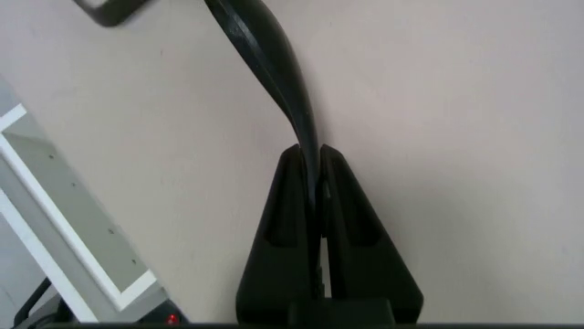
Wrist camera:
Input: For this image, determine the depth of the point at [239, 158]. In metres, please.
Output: 0.110 metres
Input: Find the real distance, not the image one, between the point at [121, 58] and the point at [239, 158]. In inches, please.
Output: 2.5 inches
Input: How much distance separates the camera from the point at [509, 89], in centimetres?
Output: 11.9 centimetres
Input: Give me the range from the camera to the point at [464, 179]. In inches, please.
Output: 4.4 inches
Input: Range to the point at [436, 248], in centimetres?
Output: 10.5 centimetres
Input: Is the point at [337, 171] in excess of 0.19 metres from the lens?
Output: no
